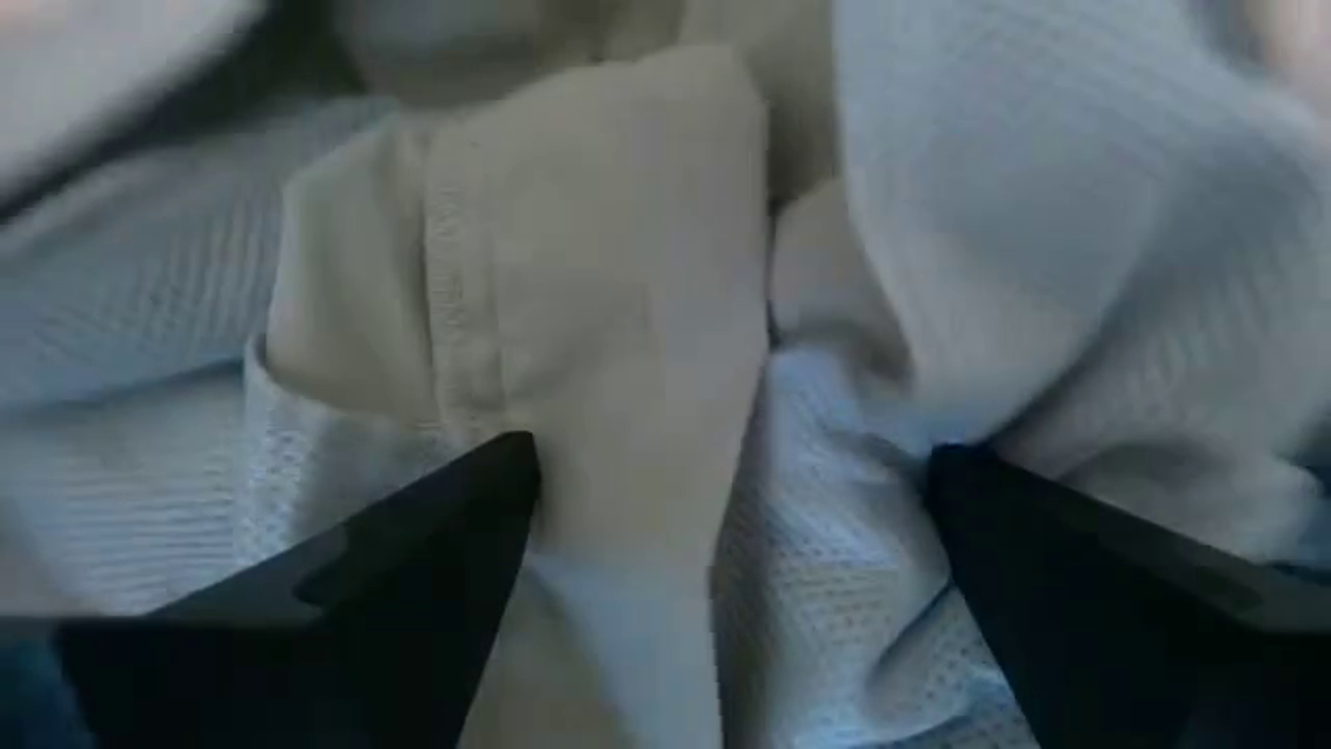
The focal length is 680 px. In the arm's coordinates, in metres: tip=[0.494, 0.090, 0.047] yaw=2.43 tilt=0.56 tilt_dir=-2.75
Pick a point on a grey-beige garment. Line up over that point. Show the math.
Grey-beige garment: pixel (604, 271)
Spot straight below the gripper: (729, 491)
Gap right in the image ≈ -0.021 m
Gap up in the image ≈ 0.035 m
Image right, in the arm's axes = (cos(yaw), sin(yaw)) = (cos(2.43), sin(2.43)) = (-0.757, 0.653)
Image up, in the arm's axes = (-sin(yaw), cos(yaw)) = (-0.653, -0.757)
Move = gap right × image right + gap up × image up = -0.021 × (-0.757, 0.653) + 0.035 × (-0.653, -0.757) = (-0.007, -0.040) m
New position = tip + move = (0.494, 0.090) + (-0.007, -0.040) = (0.487, 0.050) m
Distance to move = √((-0.007)² + (-0.040)²) = 0.041 m
Lined up before moving (within 0.02 m)? 0.041 ≥ 0.02, so no
